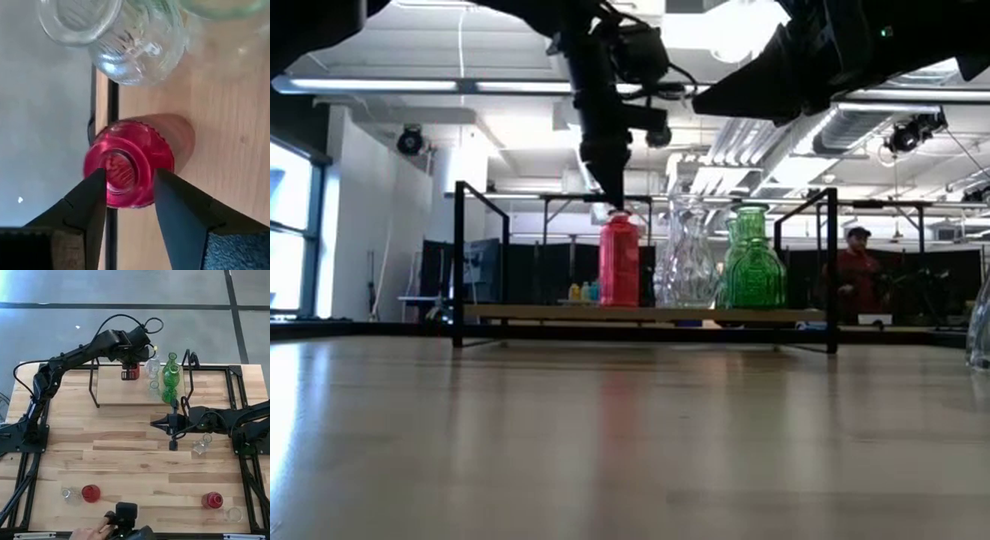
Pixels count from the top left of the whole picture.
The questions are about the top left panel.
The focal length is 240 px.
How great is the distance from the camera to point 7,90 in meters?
1.467

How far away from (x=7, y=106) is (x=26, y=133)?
0.227 meters

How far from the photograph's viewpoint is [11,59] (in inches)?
56.50

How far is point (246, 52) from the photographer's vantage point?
0.210 meters

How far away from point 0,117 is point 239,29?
5.328 feet

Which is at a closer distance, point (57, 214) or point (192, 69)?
point (57, 214)

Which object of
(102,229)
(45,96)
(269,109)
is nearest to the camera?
(102,229)

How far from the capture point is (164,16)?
0.524ft

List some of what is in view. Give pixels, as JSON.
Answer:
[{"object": "ribbed red glass vase", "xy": [127, 163]}]

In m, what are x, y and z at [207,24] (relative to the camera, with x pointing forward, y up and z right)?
(0.217, 0.095, 0.062)

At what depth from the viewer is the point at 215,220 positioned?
6.4cm

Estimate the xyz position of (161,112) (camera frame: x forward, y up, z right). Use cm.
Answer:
(23.7, 2.1, 2.4)

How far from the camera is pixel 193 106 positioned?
22.8 centimetres

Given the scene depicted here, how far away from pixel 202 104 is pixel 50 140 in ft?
4.278

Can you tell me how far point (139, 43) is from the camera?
16.1cm

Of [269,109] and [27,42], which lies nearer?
[269,109]

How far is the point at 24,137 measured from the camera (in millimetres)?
1462

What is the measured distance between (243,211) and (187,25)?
17.3 cm
